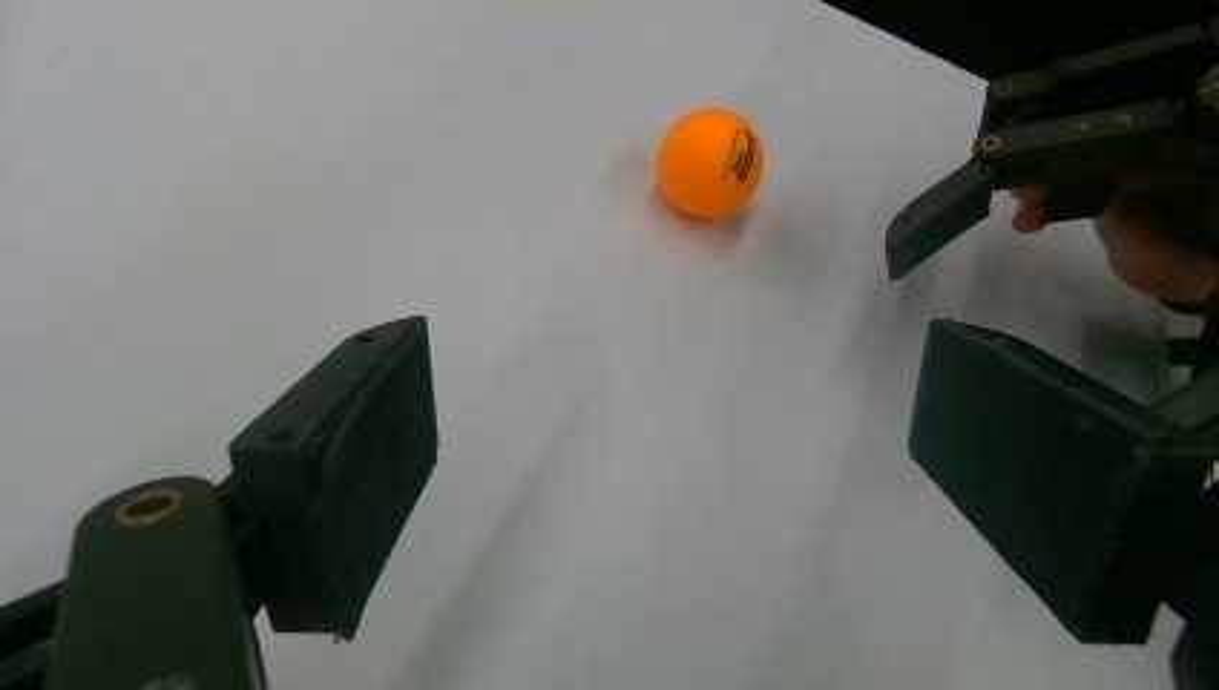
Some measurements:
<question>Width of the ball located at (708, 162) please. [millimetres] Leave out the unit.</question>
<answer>38</answer>
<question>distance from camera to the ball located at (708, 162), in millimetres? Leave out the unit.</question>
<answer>218</answer>
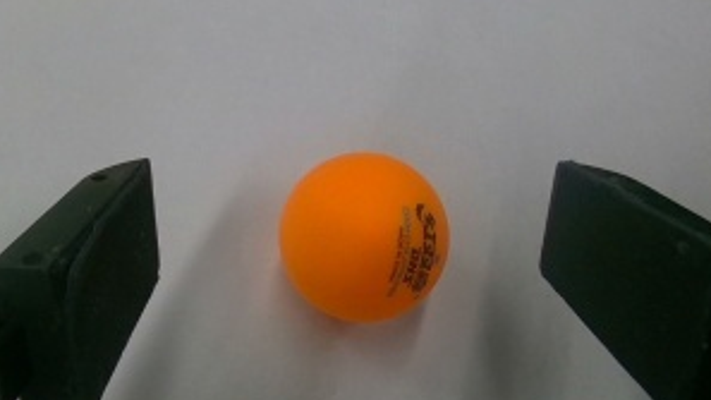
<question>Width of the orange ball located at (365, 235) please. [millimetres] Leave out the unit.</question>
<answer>37</answer>
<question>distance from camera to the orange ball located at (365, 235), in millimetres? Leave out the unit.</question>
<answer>107</answer>
